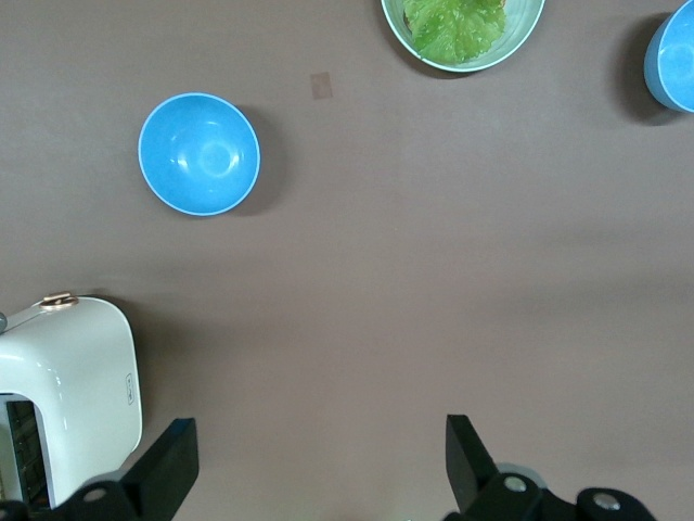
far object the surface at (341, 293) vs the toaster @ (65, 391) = The surface at (341, 293)
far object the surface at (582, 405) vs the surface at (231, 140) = The surface at (582, 405)
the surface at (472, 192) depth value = 0.553 metres
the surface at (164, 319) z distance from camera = 0.561 metres
